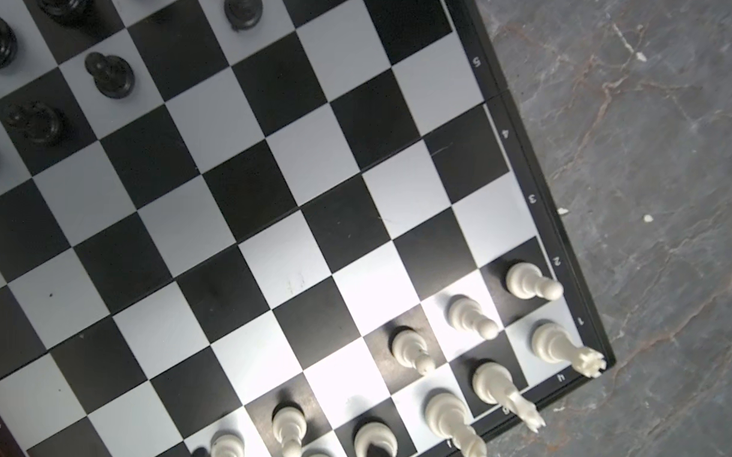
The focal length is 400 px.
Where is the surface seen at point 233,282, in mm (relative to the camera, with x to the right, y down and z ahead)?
(-60, 23, 173)

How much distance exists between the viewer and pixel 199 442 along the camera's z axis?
175 millimetres

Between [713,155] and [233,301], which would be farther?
[713,155]

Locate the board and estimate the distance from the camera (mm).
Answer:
(249, 194), 172 mm

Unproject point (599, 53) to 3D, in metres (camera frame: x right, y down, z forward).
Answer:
(0.113, -0.082, 0.229)

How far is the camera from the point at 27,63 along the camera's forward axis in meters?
0.14

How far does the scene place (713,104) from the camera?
9.81 inches

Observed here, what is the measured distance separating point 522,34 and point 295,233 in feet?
0.48

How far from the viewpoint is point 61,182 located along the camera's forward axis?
15.0 cm

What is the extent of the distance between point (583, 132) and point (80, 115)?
241 mm

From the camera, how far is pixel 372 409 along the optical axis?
196mm

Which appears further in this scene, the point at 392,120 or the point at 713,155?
the point at 713,155

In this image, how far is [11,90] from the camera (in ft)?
0.47

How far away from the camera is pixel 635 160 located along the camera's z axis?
241 millimetres

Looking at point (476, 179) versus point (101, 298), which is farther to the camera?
point (476, 179)

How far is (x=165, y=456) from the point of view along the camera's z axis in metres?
0.17

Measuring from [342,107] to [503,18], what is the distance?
9.5 cm

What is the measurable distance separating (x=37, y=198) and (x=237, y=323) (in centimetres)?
9.9
